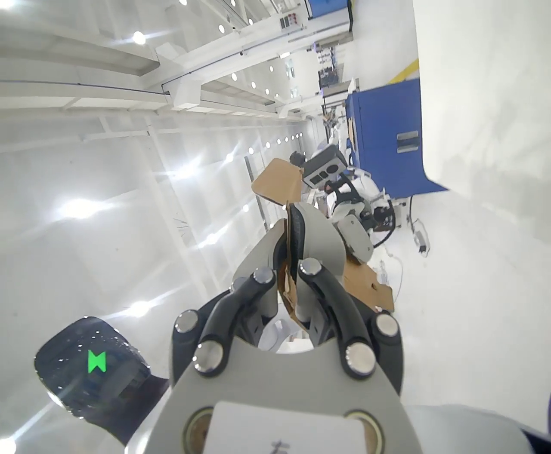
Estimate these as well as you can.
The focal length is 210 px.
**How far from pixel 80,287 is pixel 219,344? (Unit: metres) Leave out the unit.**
4.43

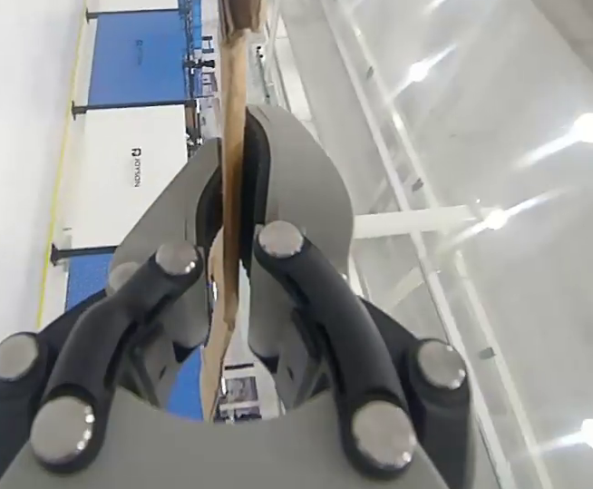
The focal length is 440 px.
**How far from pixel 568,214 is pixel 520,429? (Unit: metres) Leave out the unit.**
1.93

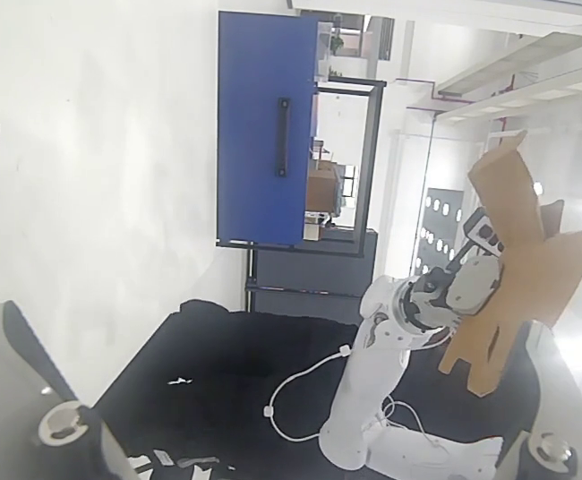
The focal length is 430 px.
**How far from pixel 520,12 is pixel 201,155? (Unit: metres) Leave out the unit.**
6.14

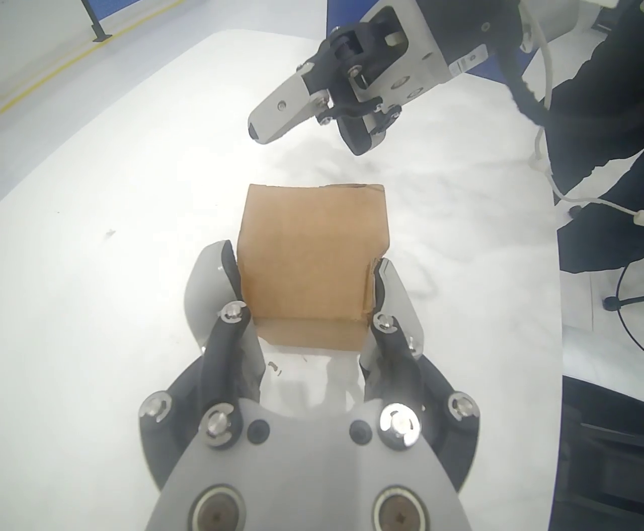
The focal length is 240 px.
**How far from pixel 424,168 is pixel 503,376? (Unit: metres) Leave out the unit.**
0.22

